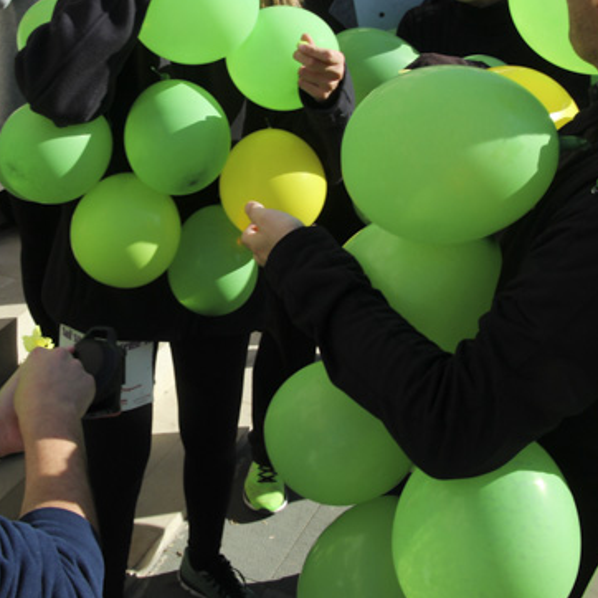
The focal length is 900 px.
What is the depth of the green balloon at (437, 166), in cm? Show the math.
Edges: (341, 154), (559, 154)
Physical size ~ 31.1 cm
Apparent size = 559 - 341 = 218 px
Depth = focal length * physical size / apparent size = 900 * 31.1 / 218 = 128.4 cm
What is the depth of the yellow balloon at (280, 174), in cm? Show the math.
Edges: (219, 181), (326, 181)
Physical size ~ 22.4 cm
Apparent size = 326 - 219 = 107 px
Depth = focal length * physical size / apparent size = 900 * 22.4 / 107 = 188.4 cm
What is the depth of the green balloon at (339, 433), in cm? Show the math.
Edges: (281, 386), (387, 493)
Physical size ~ 24.1 cm
Apparent size = sqrt((387 - 281)**2 + (493 - 386)**2) = 151 px
Depth = focal length * physical size / apparent size = 900 * 24.1 / 151 = 143.6 cm
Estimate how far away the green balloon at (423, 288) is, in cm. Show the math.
Edges: (346, 249), (499, 249)
Physical size ~ 23.4 cm
Apparent size = 499 - 346 = 153 px
Depth = focal length * physical size / apparent size = 900 * 23.4 / 153 = 137.6 cm
